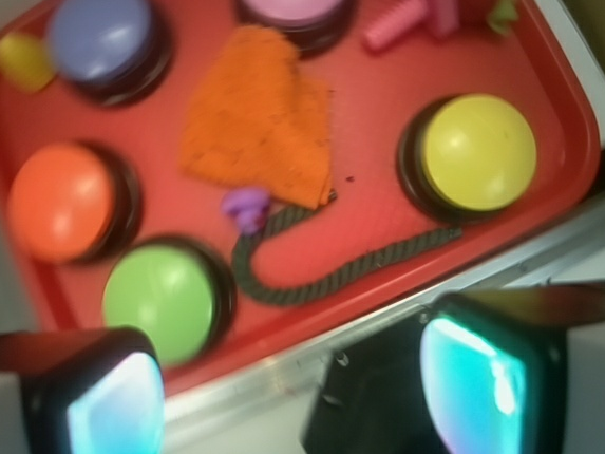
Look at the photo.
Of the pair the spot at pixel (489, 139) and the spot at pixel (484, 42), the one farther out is the spot at pixel (484, 42).
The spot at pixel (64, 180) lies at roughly 208 millimeters from the camera.
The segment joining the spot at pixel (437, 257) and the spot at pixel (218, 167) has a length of 156 millimeters.
